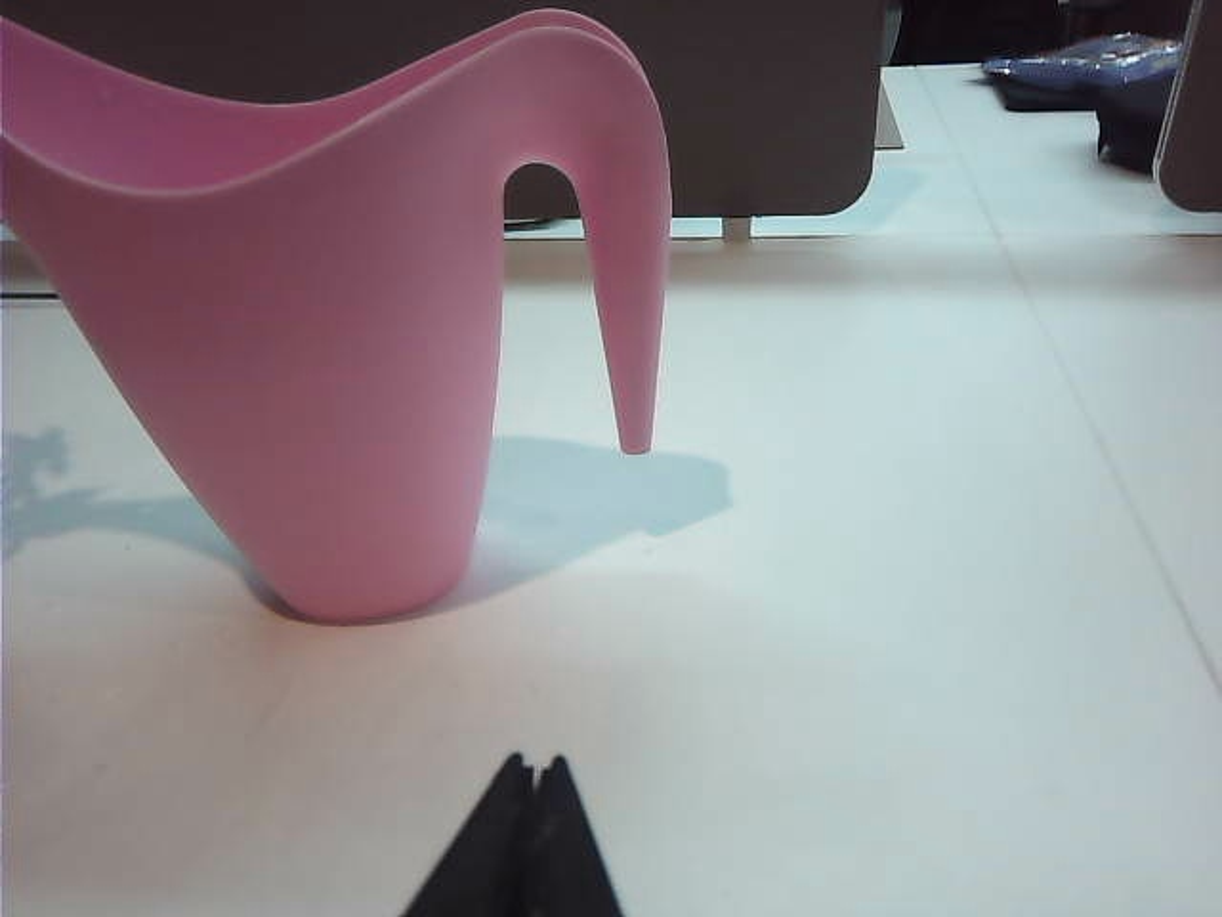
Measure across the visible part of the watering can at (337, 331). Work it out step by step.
Actual size ≈ 20.0 cm
Opposite edges: (334, 97), (341, 620)
Apparent size = √((341 - 334)² + (620 - 97)²) = 523 px
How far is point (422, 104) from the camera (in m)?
0.24
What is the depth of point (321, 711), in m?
0.32
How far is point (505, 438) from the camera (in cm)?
47.4
